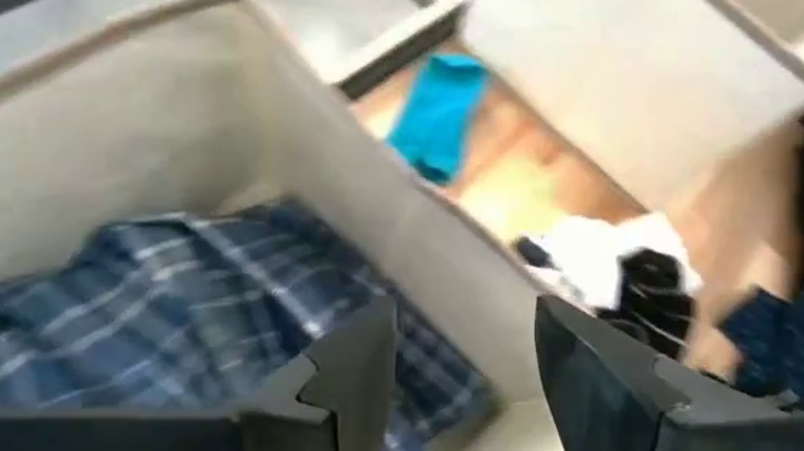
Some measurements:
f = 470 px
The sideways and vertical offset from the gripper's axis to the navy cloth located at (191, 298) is 146 millimetres to the left and 67 millimetres down.
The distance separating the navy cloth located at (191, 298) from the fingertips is 212 millimetres.
